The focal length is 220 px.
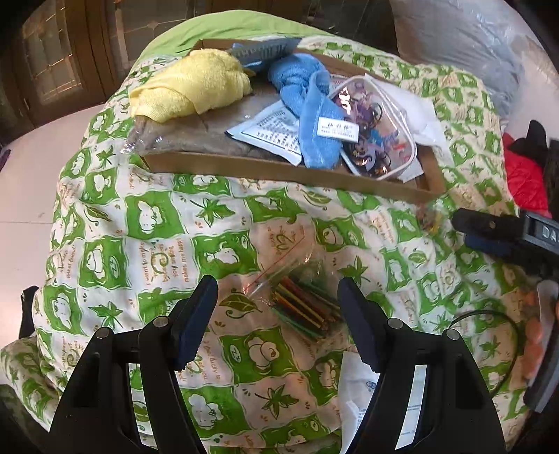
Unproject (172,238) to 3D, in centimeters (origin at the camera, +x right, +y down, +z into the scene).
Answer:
(-7.3, 0.8, 13.9)

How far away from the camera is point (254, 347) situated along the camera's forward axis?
5.00 inches

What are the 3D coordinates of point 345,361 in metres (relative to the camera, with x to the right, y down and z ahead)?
(0.050, 0.098, 0.130)

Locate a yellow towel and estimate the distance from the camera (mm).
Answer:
[188, 87], 113 mm

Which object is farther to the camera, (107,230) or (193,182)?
(193,182)

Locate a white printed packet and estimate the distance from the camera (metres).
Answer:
(356, 387), 0.118 metres

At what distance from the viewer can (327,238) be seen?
0.17m

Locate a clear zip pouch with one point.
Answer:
[377,125]

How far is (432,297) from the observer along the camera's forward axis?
0.17m

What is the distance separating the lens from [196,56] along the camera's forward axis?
11.3 centimetres

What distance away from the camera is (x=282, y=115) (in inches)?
6.89

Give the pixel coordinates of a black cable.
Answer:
[517, 333]

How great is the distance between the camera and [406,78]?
0.782ft

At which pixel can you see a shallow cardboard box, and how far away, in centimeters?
[280,171], 15.7 centimeters

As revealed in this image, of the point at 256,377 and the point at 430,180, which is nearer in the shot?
the point at 256,377

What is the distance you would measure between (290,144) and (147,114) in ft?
0.34

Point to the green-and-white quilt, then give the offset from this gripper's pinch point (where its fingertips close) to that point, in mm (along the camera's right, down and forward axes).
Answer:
[209,223], offset (-46, -38, 15)

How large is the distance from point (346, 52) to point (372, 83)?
207 mm

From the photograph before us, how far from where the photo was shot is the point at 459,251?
0.584ft

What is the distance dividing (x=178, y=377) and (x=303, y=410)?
87mm

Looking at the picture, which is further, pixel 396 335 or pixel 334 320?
pixel 334 320

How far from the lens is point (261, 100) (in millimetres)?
190

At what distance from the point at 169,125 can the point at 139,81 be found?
18.0cm
